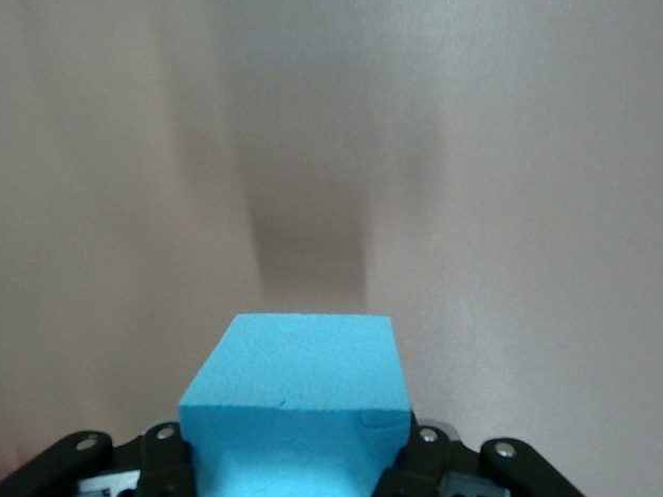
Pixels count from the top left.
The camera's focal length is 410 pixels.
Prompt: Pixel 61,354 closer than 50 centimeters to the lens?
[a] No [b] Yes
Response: b

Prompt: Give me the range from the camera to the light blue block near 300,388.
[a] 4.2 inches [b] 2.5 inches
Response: a

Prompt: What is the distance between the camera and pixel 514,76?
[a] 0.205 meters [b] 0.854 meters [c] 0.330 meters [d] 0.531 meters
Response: a

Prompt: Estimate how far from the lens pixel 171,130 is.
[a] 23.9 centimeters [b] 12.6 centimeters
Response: a

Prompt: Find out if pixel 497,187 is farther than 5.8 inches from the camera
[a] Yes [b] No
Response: a

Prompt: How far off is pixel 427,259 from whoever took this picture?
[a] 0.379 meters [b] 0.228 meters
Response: b

